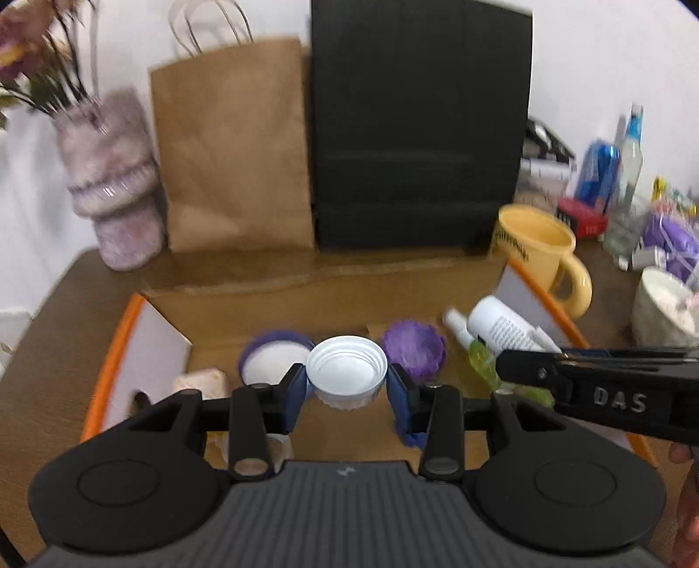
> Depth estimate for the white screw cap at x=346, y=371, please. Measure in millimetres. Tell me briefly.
The depth of the white screw cap at x=346, y=371 is 152mm.
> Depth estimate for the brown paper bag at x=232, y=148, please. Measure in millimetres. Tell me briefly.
The depth of the brown paper bag at x=232, y=148 is 344mm.
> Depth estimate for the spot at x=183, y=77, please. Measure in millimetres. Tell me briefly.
The depth of the spot at x=183, y=77 is 296mm.
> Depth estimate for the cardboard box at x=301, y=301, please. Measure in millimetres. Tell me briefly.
The depth of the cardboard box at x=301, y=301 is 263mm.
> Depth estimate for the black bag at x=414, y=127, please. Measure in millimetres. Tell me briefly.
The depth of the black bag at x=414, y=127 is 315mm.
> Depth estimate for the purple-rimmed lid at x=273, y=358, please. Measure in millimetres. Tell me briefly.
The depth of the purple-rimmed lid at x=273, y=358 is 259mm.
